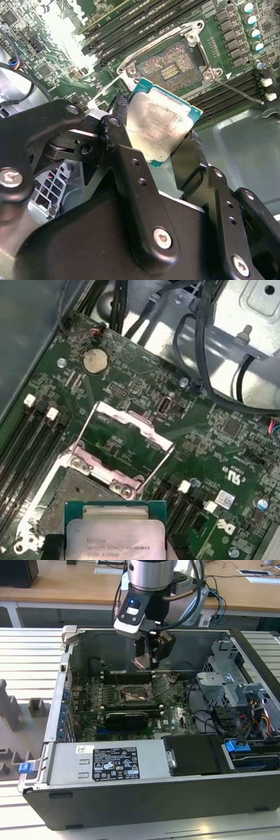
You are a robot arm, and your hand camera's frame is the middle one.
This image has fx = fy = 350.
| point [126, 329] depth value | 30.7 centimetres. |
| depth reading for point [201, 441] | 29.3 centimetres. |
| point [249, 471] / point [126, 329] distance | 15.6 centimetres. |
